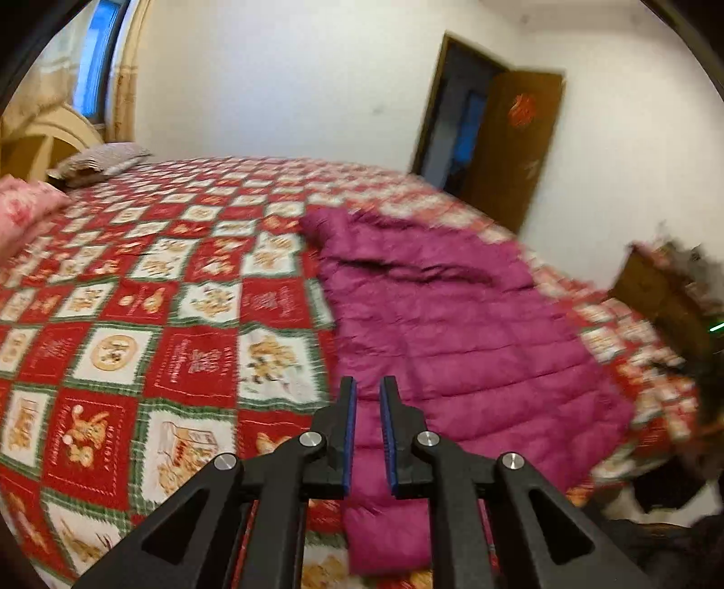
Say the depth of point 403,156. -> 2311 mm
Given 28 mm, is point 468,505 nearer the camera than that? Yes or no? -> No
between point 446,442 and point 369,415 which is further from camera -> Point 369,415
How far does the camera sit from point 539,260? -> 693 mm
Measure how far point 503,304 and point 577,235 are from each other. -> 2024 mm
